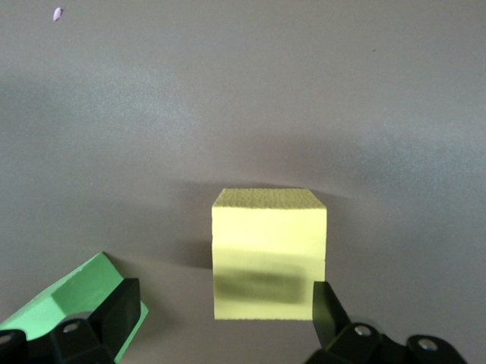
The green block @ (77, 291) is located 98 millimeters from the end effector's fingertips.
